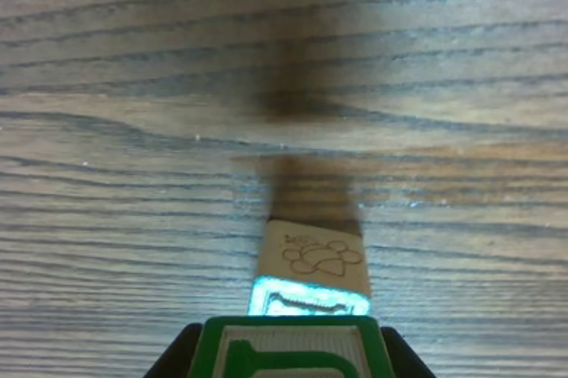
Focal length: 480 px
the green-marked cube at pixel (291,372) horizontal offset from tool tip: 2mm to the left
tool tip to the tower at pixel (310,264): 35mm
